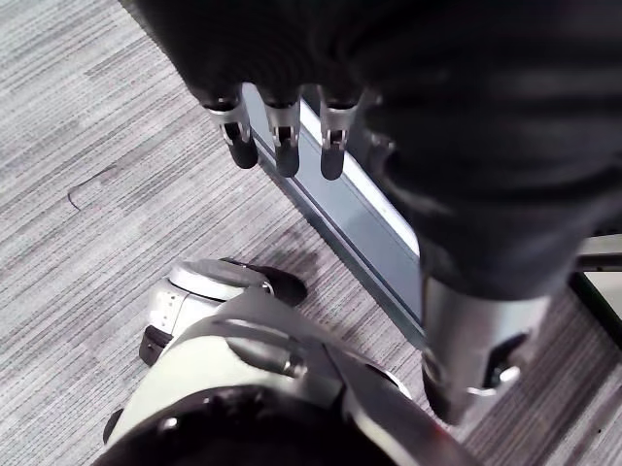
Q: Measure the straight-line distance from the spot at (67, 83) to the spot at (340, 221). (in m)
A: Straight line: 0.608 m.
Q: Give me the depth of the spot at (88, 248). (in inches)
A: It's about 21.4 in away.
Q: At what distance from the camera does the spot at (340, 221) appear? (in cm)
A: 46.4 cm.
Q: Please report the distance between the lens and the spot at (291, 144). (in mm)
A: Close to 179 mm.
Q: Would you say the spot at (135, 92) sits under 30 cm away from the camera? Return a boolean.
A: false
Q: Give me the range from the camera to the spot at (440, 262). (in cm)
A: It's 7.9 cm away.
